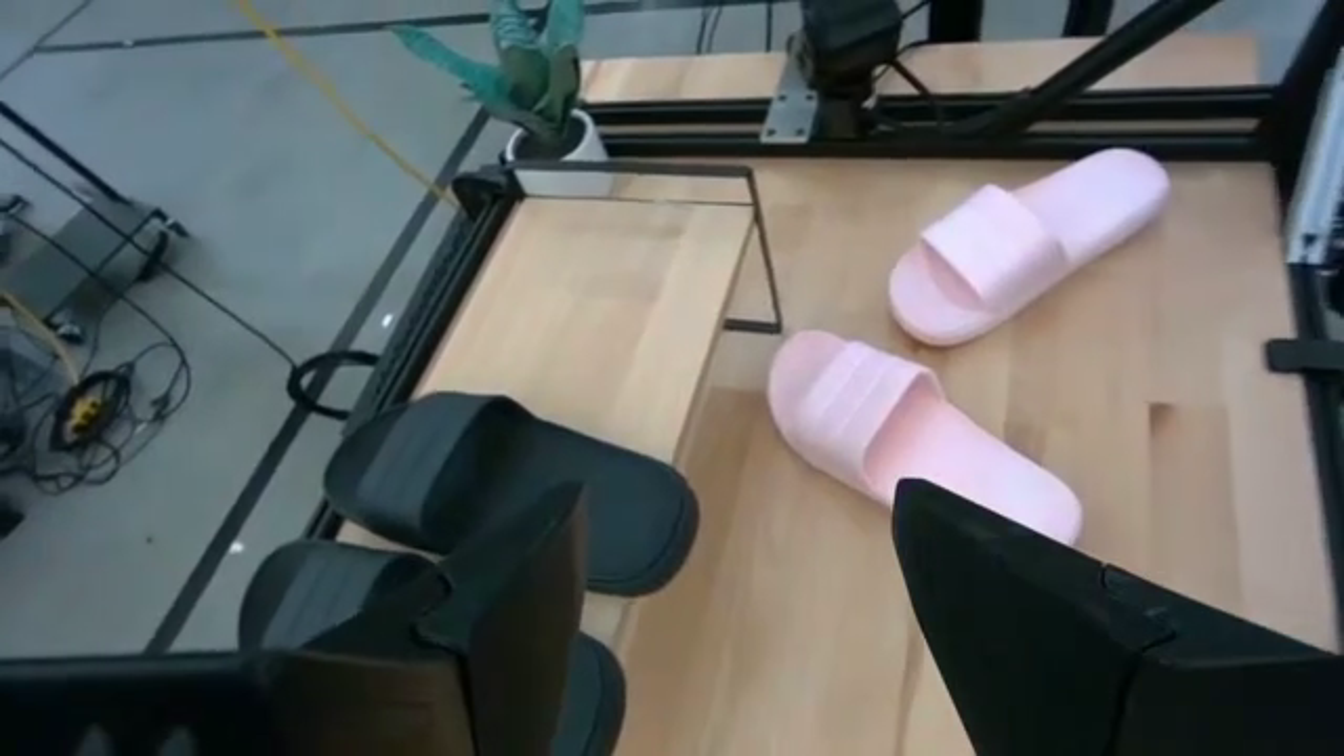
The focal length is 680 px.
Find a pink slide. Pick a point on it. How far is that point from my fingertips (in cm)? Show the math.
Where the fingertips would meet: at (740, 503), depth: about 11.0 cm
Pink slide: at (1019, 238), depth: about 52.5 cm
Ahead = object depth - fingertip depth = 52.5 - 11.0 = 41.5 cm
Right of the fingertips: about 25.6 cm
Down from the fingertips: about -13.3 cm
Total distance = sqrt(ahead^2 + right^2 + down^2) = sqrt(41.5^2 + 25.6^2 + (-13.3)^2) = 50.5 cm
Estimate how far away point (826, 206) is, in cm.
67.4
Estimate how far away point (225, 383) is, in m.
2.087
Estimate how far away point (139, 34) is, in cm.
370.3
